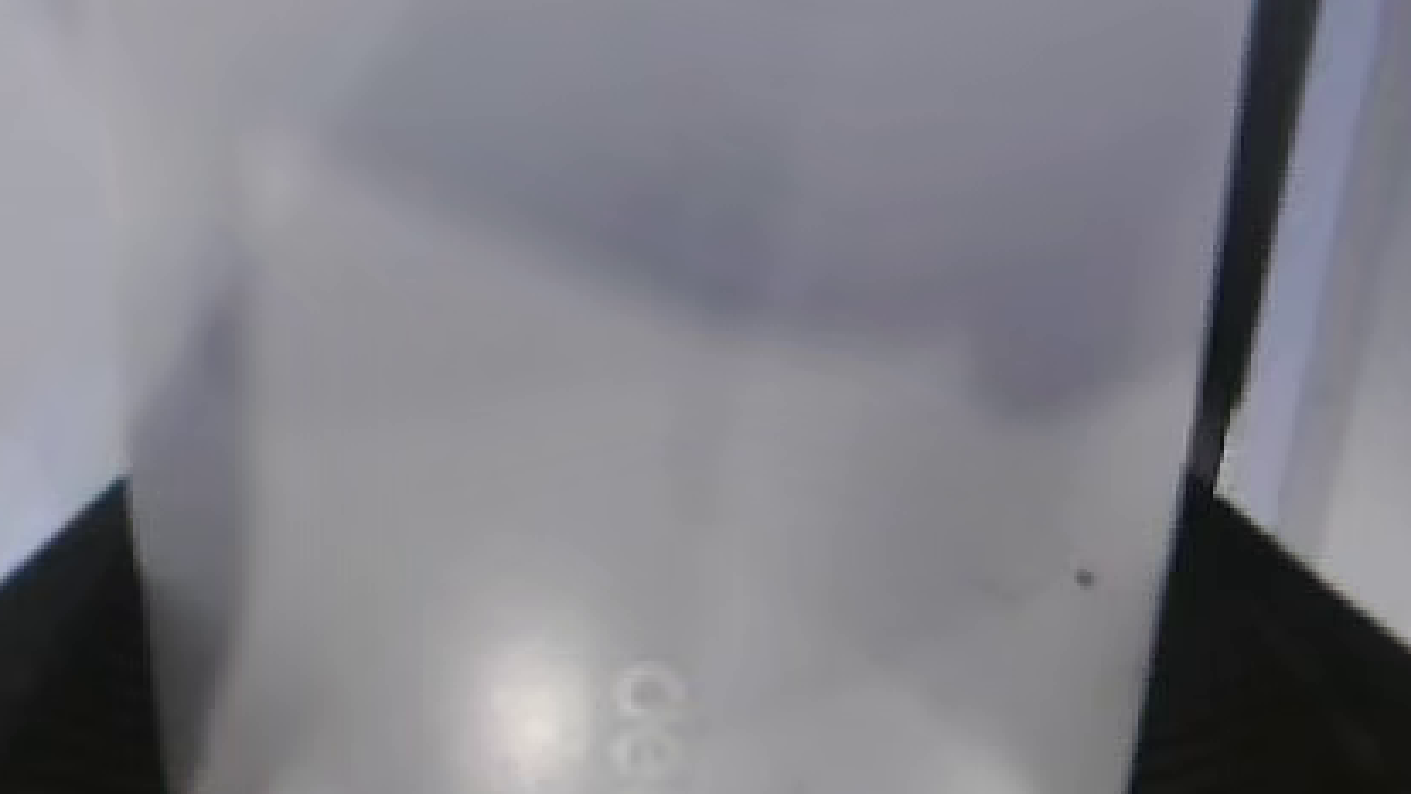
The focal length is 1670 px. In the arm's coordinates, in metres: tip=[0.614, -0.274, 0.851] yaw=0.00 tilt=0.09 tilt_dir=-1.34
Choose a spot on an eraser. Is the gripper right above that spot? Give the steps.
Eraser: pixel (673, 376)
Spot straight below the gripper: (643, 562)
Gap right in the image ≈ 0.001 m
Gap up in the image ≈ 0.027 m
Image right, in the arm's axes = (cos(yaw), sin(yaw)) = (cos(0.00), sin(0.00)) = (1.000, 0.000)
Image up, in the arm's axes = (-sin(yaw), cos(yaw)) = (0.000, 1.000)
Move = gap right × image right + gap up × image up = 0.001 × (1.000, 0.000) + 0.027 × (0.000, 1.000) = (0.001, 0.027) m
Goal = tip + move = (0.614, -0.274) + (0.001, 0.027) = (0.615, -0.247) m
Distance to move = √(0.001² + 0.027²) = 0.027 m
Lined up (within 0.02 m)? 0.027 ≥ 0.02, so no
